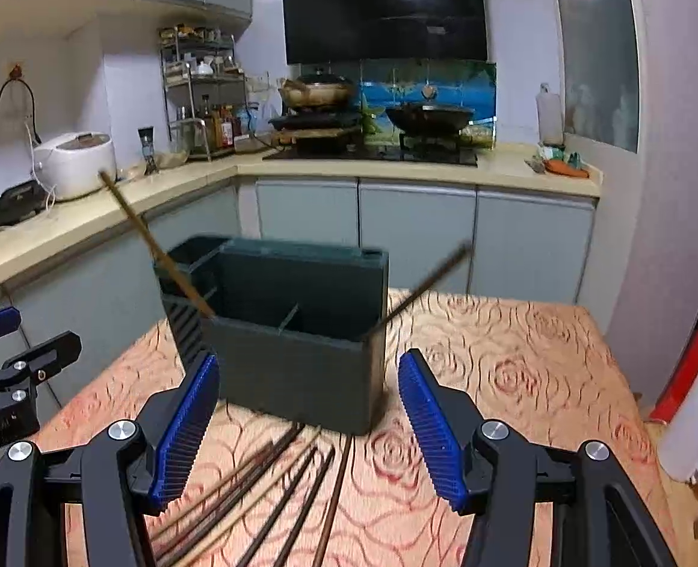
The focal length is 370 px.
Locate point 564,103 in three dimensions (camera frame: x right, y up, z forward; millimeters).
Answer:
(929, 727, 1229)

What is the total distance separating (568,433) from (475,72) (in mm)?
1465

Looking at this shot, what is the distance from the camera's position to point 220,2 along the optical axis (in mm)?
1189

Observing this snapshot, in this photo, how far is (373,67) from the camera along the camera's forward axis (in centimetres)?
142.2

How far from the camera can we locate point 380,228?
3.824 feet

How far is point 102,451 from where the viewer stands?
6.4cm

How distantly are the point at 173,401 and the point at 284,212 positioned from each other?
1.198m

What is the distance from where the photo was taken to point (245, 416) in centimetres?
36.0

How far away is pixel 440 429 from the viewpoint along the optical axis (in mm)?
89

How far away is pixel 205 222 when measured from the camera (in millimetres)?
1112

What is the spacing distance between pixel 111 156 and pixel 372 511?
4.086ft

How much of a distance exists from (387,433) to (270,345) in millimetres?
145

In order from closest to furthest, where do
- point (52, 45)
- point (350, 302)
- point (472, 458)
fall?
point (472, 458), point (350, 302), point (52, 45)

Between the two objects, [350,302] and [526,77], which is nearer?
[350,302]

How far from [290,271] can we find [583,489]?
285mm

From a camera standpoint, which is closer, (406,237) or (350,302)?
(350,302)

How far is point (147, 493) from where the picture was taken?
0.197 ft

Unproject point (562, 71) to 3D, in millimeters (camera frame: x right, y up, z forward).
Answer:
(921, 851, 1167)

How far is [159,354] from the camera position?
0.446 meters

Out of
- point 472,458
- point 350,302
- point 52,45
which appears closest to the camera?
point 472,458

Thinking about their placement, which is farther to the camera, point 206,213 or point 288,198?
point 288,198

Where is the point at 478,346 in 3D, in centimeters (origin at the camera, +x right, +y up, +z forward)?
(16.9, -8.2, 45.7)

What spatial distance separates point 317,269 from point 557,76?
1.531 meters
